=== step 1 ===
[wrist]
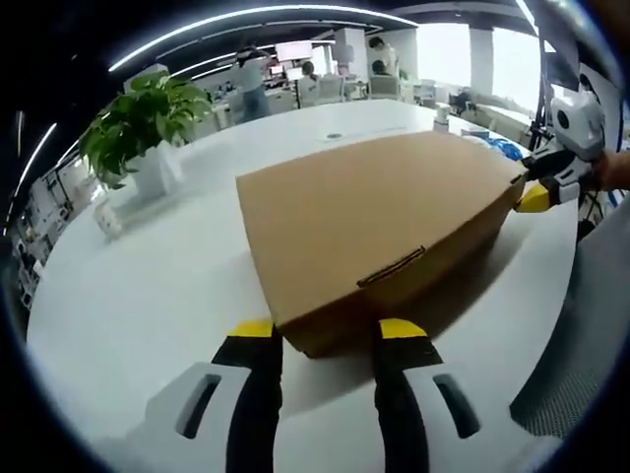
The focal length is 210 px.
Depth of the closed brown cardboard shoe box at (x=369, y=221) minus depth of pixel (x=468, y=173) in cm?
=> -3 cm
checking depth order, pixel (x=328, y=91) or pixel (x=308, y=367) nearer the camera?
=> Pixel (x=308, y=367)
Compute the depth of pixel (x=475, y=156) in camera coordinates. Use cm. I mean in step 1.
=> 19 cm
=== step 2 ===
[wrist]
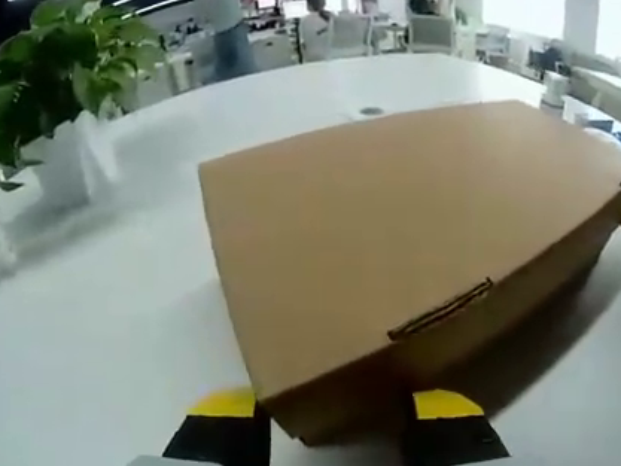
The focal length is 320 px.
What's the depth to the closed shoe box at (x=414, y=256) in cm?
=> 11 cm
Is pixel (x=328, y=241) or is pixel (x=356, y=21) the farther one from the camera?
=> Pixel (x=356, y=21)
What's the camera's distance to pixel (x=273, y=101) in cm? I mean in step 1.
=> 254 cm
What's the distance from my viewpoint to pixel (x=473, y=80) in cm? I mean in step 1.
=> 283 cm
